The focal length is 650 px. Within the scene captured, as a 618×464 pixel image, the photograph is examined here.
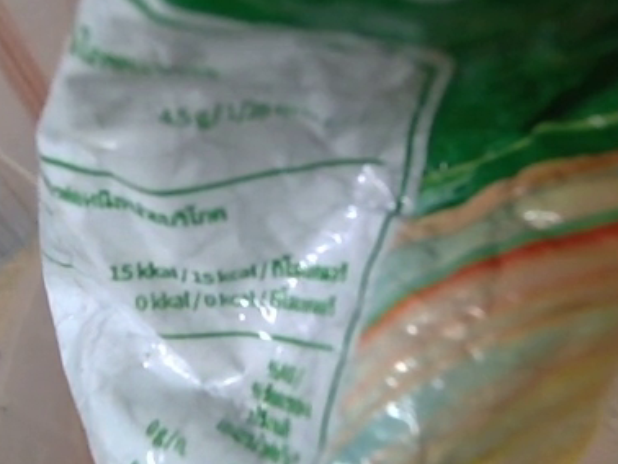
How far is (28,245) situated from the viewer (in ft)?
2.02

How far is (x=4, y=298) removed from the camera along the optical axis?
578mm

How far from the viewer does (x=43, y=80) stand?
0.61 metres

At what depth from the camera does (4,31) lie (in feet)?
1.85

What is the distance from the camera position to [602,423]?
42.2cm

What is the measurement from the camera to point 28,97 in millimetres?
613
